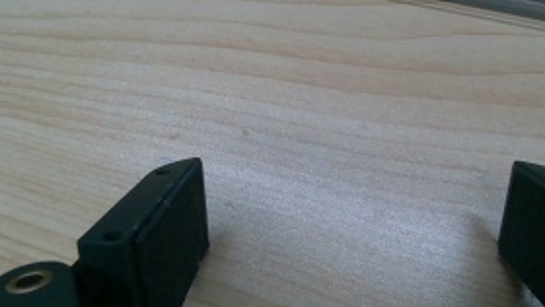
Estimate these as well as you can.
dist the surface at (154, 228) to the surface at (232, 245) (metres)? ~0.040 m
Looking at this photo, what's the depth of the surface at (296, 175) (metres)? ~0.115 m
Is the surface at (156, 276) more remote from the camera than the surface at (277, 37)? No
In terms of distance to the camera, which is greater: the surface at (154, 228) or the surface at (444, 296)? The surface at (444, 296)
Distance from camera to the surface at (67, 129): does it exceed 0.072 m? Yes
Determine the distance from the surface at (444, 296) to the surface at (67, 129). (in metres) ~0.113 m
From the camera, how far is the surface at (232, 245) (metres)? ~0.106 m
